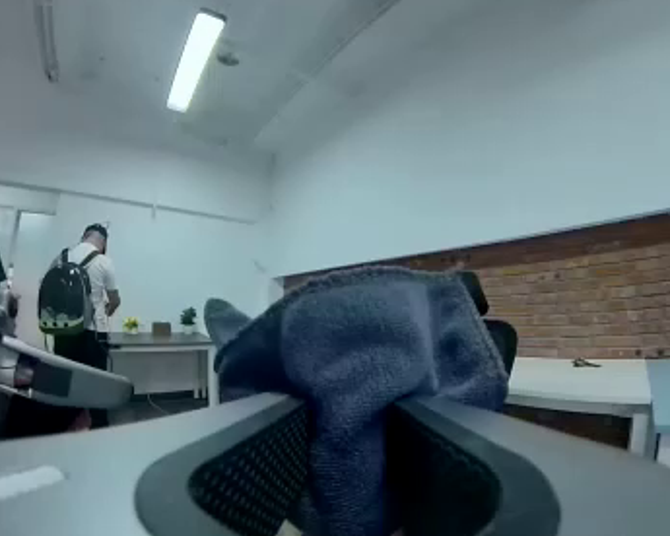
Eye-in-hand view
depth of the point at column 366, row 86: 7.6 ft
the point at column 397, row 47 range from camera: 6.4 ft
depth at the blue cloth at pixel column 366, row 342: 0.3 ft
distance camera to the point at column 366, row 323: 0.3 ft
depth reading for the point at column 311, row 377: 0.3 ft
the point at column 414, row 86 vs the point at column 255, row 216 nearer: the point at column 414, row 86
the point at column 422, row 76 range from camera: 6.0 ft
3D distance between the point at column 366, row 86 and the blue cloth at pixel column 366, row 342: 9.1 ft
